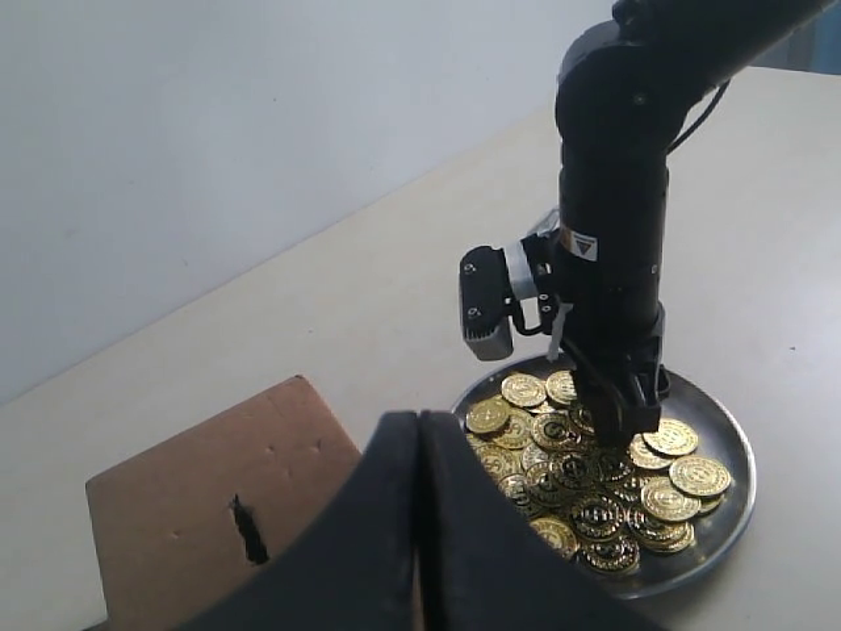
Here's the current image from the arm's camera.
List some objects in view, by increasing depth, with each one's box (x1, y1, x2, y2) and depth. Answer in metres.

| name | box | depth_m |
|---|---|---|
| gold coin | [580, 535, 640, 574] | 0.365 |
| gold coin | [640, 522, 695, 555] | 0.371 |
| gold coin | [570, 494, 624, 542] | 0.381 |
| gold coin | [641, 479, 700, 522] | 0.385 |
| gold coin | [669, 456, 732, 497] | 0.395 |
| gold coin | [551, 450, 595, 492] | 0.406 |
| gold coin | [593, 448, 633, 482] | 0.406 |
| gold coin | [526, 461, 569, 507] | 0.408 |
| gold coin | [628, 435, 673, 471] | 0.411 |
| gold coin | [643, 418, 699, 456] | 0.416 |
| gold coin | [520, 443, 549, 471] | 0.432 |
| gold coin | [531, 413, 578, 451] | 0.434 |
| gold coin | [491, 409, 532, 450] | 0.452 |
| gold coin | [466, 398, 510, 434] | 0.467 |
| gold coin | [545, 371, 577, 406] | 0.470 |
| gold coin | [501, 373, 547, 408] | 0.482 |

